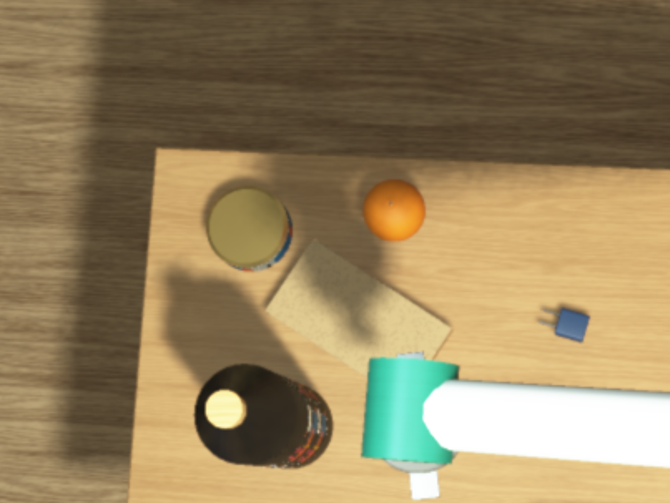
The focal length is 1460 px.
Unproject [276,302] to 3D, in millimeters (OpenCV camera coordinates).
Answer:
(-59, 53, 1492)

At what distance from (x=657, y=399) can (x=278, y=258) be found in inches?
26.92

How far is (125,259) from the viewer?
240.4cm

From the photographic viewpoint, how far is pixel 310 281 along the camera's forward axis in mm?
1491

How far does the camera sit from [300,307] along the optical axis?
148.8 centimetres

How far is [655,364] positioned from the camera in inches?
57.04

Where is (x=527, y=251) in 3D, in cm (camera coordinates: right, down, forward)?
(19.7, 0.0, 148.6)

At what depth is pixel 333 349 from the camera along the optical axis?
1476 millimetres

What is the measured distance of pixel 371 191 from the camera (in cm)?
147.2

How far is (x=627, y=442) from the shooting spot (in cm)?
87.6

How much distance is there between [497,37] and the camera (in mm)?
2376
